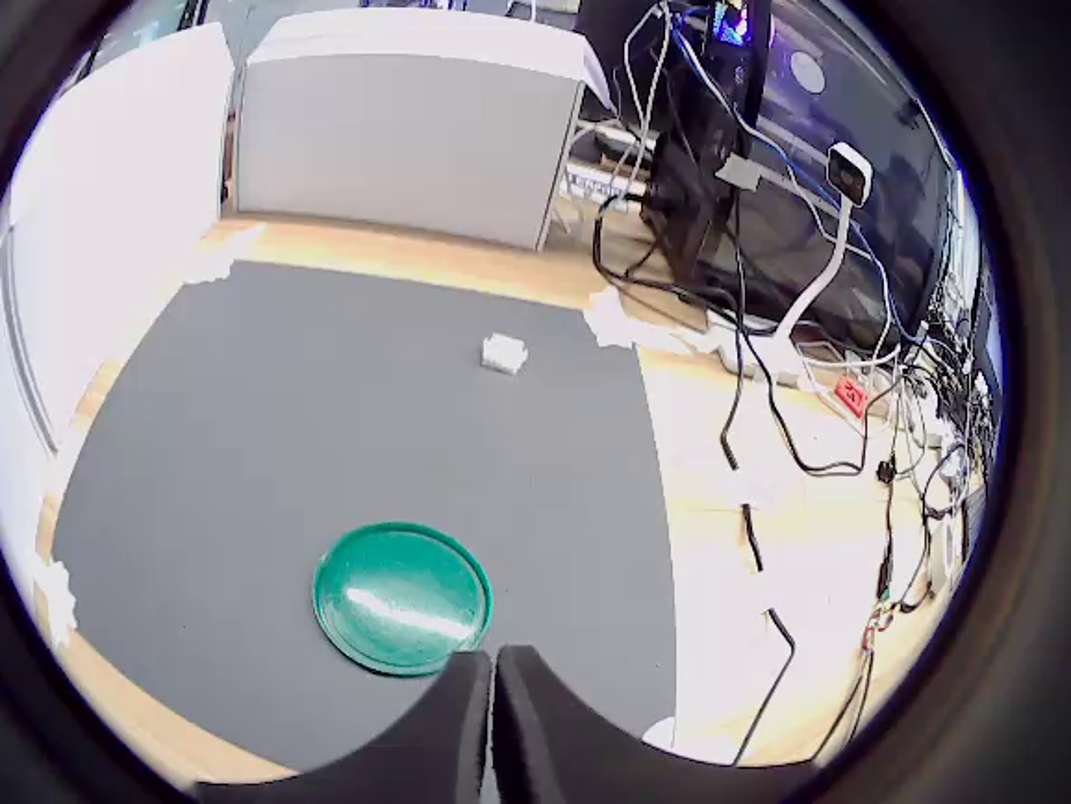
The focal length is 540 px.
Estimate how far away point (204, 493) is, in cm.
24.5
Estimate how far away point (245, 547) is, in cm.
22.8
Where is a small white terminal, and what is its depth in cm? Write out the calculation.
Position in the image: (501, 354)
Endpoints: (480, 348), (527, 359)
Apparent span = √((527 − 480)² + (359 − 348)²) = 48 px
Real span ≈ 3.3 cm
Depth = focal length × real span ÷ apparent span = 540 × 3.3 ÷ 48 = 37.1 cm
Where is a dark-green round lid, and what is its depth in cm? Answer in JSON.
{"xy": [403, 599], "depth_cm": 22.5}
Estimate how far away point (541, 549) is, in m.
0.262
